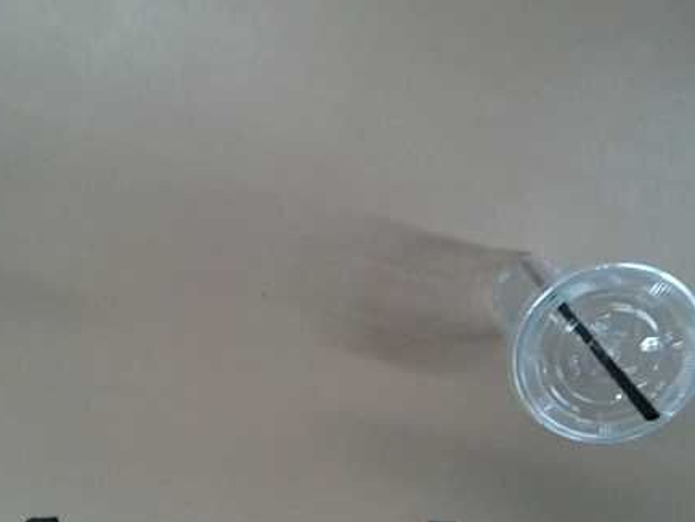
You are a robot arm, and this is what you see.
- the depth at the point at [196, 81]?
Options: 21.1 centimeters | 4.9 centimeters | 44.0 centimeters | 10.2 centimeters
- 44.0 centimeters
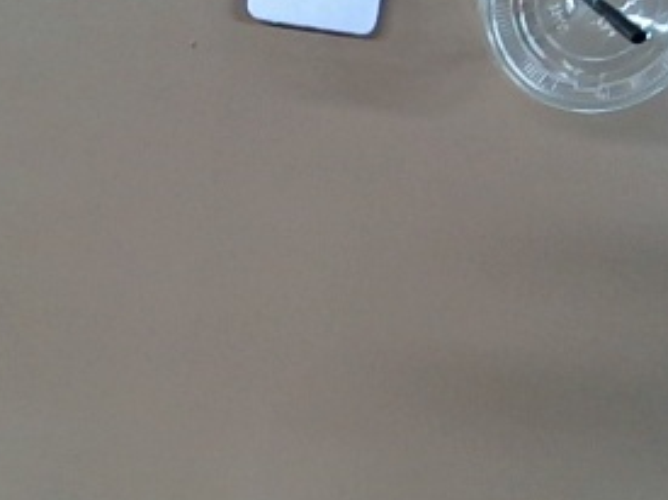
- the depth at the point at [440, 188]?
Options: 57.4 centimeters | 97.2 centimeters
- 57.4 centimeters
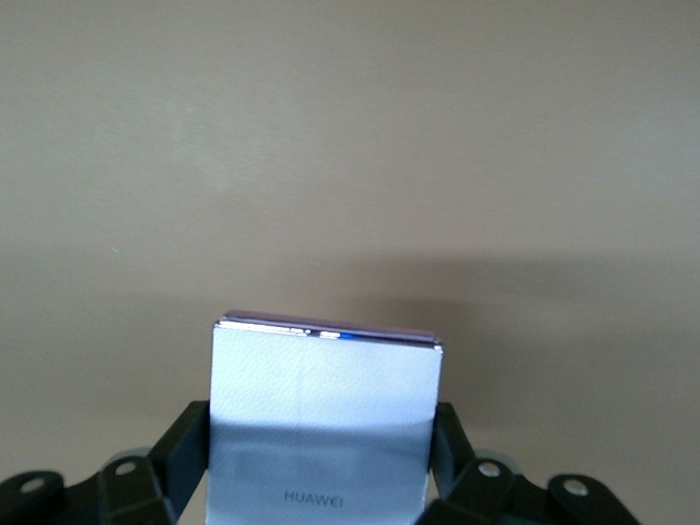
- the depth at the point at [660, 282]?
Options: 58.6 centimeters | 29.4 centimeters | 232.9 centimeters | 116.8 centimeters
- 29.4 centimeters
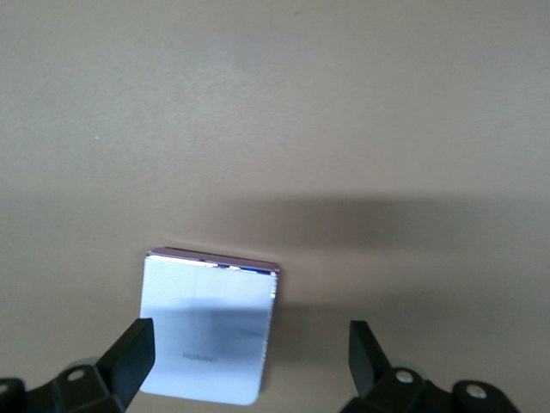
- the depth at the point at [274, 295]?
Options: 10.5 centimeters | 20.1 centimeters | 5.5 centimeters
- 20.1 centimeters
